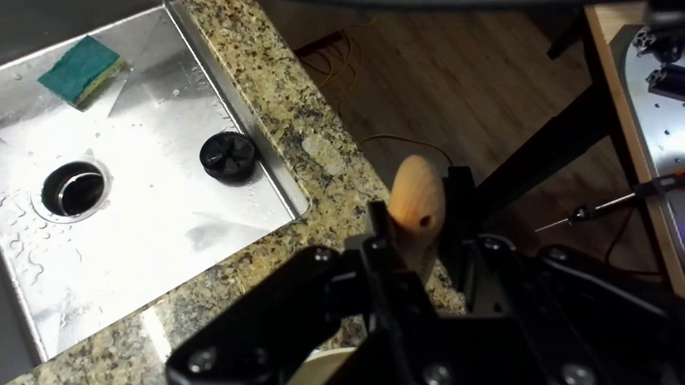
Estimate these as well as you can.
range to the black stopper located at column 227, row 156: 62 centimetres
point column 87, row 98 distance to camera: 65 centimetres
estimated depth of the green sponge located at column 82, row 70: 64 centimetres
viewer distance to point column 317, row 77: 154 centimetres
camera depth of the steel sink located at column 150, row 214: 60 centimetres
